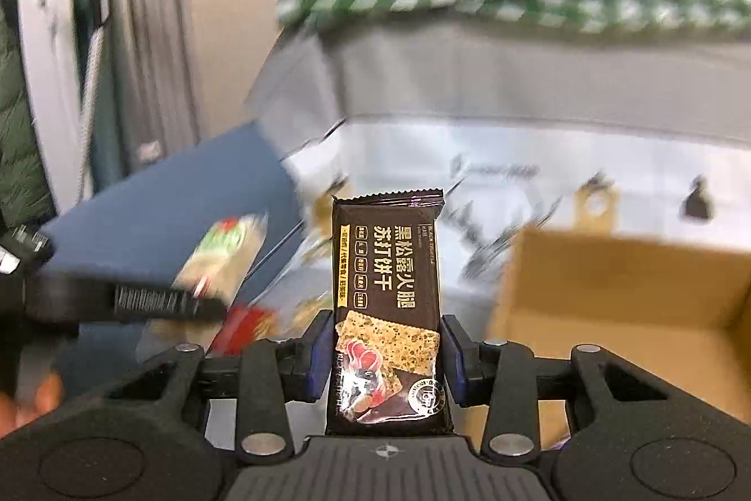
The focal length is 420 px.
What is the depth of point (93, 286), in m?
0.13
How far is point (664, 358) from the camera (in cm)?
34.1
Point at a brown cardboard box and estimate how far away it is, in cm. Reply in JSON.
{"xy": [715, 322], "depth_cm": 35.3}
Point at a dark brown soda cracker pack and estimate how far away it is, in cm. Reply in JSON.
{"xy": [387, 386], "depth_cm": 12.2}
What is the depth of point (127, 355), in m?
0.31
